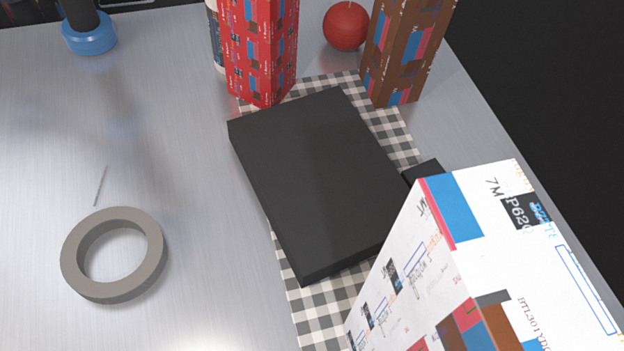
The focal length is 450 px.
From where this photo was taken, how far away is the point at (297, 199)?
531 mm

Estimate the camera's range to the point at (136, 9).
1335 mm

Checking: how far is the box seen at (320, 181) from my camera right now?
547 mm

